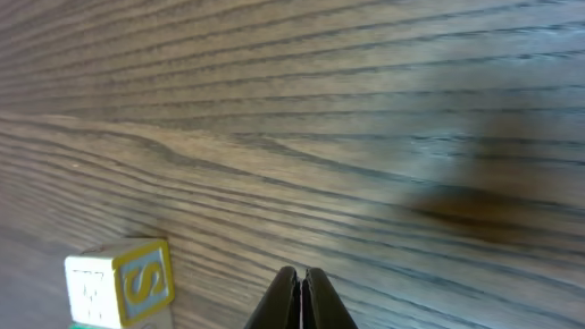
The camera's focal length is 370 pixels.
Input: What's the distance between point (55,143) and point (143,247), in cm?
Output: 9.4 centimeters
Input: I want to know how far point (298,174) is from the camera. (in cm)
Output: 13.7 centimeters
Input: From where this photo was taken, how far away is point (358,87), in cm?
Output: 12.3 centimeters
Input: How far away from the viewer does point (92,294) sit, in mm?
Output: 153 millimeters
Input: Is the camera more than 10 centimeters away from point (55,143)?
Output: yes
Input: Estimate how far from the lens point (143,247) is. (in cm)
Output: 16.1 centimeters
